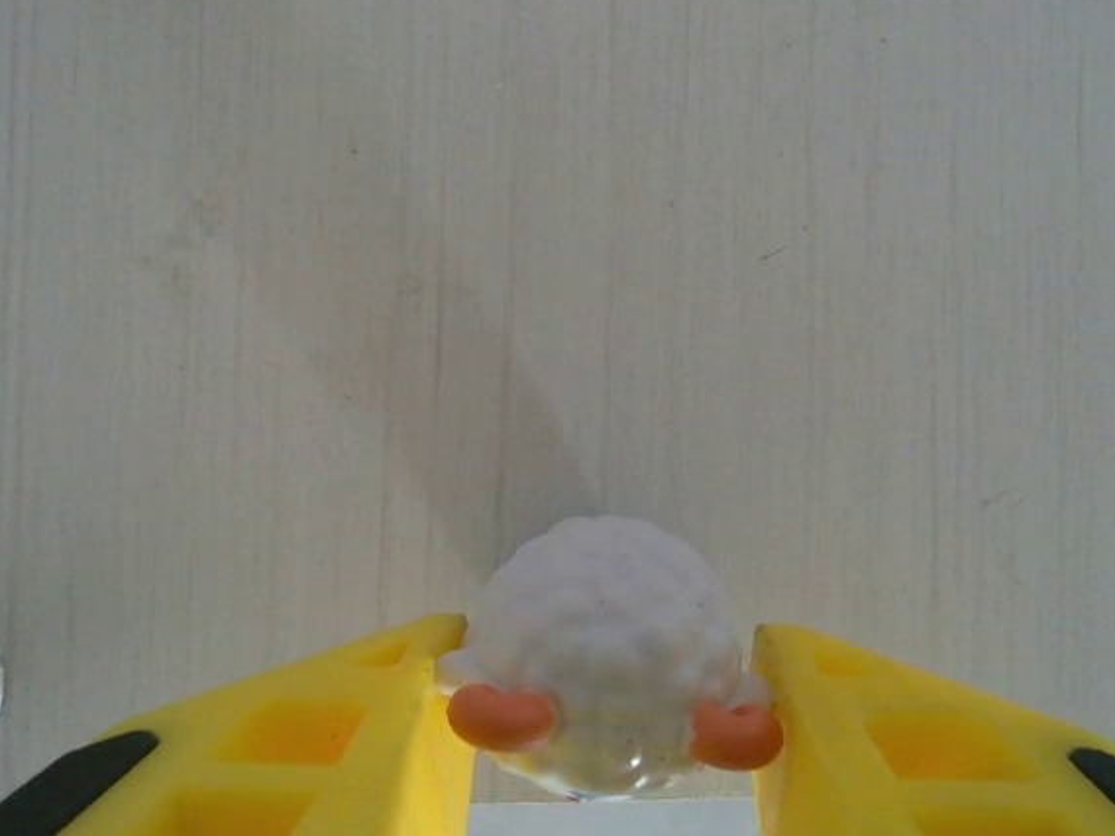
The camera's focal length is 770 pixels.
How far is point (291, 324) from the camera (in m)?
0.113
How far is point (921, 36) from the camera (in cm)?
12.2
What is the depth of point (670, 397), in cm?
11.7
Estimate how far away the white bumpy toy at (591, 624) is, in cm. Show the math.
True span ≈ 3.0 cm
Opposite edges: (568, 521), (631, 797)
Span in pixels = √((631 − 568)² + (797 − 521)²) = 283 px
Distance = focal length × true span ÷ span in pixels = 770 × 3.0 ÷ 283 = 8.2 cm
